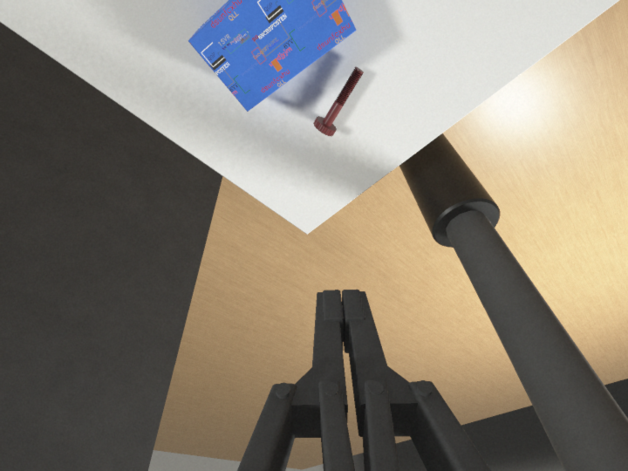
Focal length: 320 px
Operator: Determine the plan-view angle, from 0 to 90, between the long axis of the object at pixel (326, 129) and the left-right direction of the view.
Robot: 60°
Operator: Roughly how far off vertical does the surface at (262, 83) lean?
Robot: 90°
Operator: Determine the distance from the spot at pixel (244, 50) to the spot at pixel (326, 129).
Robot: 4 inches
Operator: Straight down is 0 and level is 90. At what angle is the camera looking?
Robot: 44°
